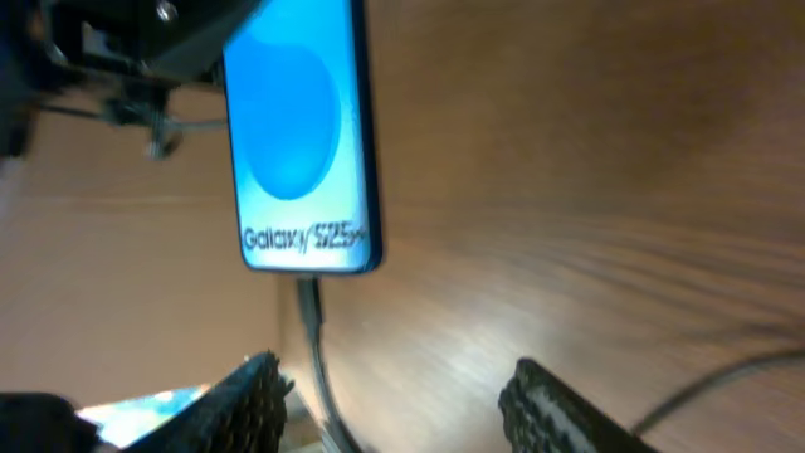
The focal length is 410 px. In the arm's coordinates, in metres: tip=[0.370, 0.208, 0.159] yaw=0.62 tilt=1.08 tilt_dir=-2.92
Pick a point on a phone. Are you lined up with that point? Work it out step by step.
Phone: pixel (297, 52)
Going straight down, the gripper lands at: (729, 290)
Gap right in the picture ≈ -0.046 m
Gap up in the picture ≈ 0.085 m
Picture right, in the arm's axes = (cos(yaw), sin(yaw)) = (cos(0.62), sin(0.62)) = (0.814, 0.581)
Picture up, in the arm's axes = (-sin(yaw), cos(yaw)) = (-0.581, 0.814)
Move = gap right × picture right + gap up × picture up = -0.046 × (0.814, 0.581) + 0.085 × (-0.581, 0.814) = (-0.087, 0.042) m
New position = tip + move = (0.370, 0.208) + (-0.087, 0.042) = (0.283, 0.250) m
Length of the move = √((-0.087)² + 0.042²) = 0.097 m
Lined up (within 0.02 m)? 0.097 ≥ 0.02, so no
